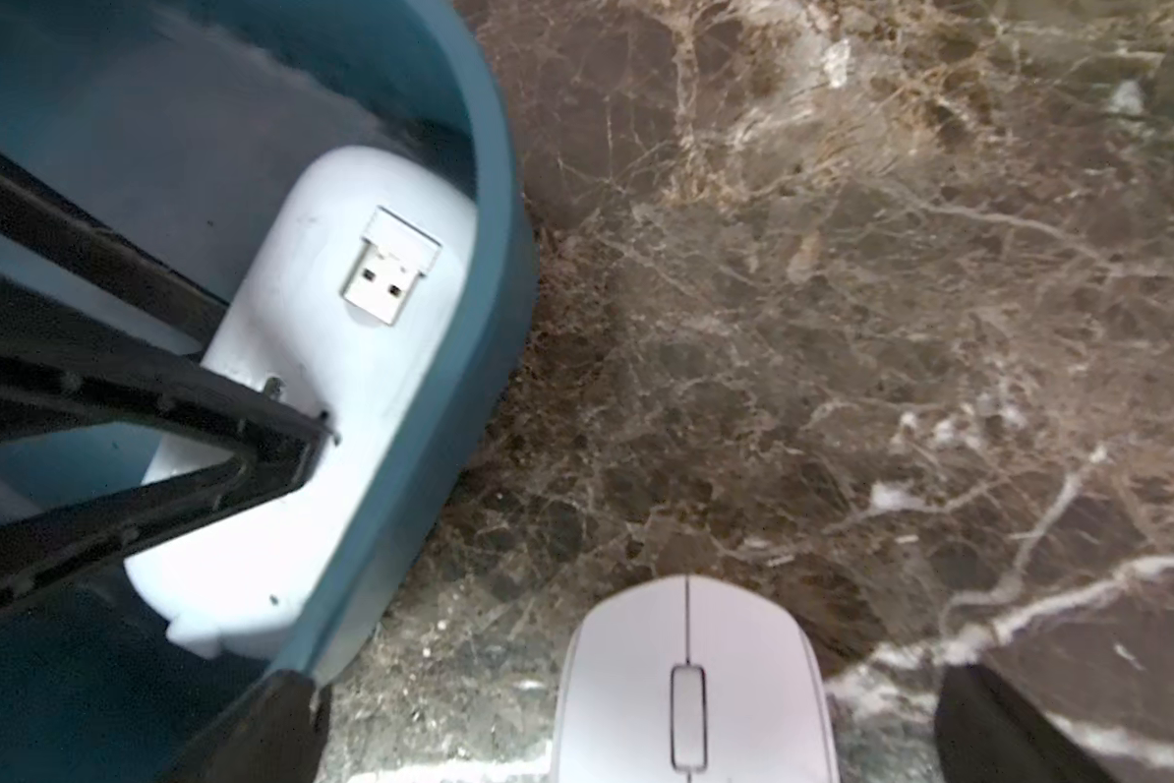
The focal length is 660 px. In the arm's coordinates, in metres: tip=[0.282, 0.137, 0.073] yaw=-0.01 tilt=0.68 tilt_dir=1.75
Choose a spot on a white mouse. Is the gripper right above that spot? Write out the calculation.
White mouse: at (336, 352)
Spot straight below the gripper: (655, 639)
Error right in the image ≈ -0.071 m
Error up in the image ≈ 0.055 m
Image right, in the arm's axes = (cos(yaw), sin(yaw)) = (cos(-0.01), sin(-0.01)) = (1.000, -0.010)
Image up, in the arm's axes = (-sin(yaw), cos(yaw)) = (0.010, 1.000)
Move = error right × image right + error up × image up = -0.071 × (1.000, -0.010) + 0.055 × (0.010, 1.000) = (-0.070, 0.056) m
Goal = tip + move = (0.282, 0.137) + (-0.070, 0.056) = (0.212, 0.193) m
Distance to move = √((-0.070)² + 0.056²) = 0.090 m
Lined up (within 0.02 m)? 0.090 ≥ 0.02, so no
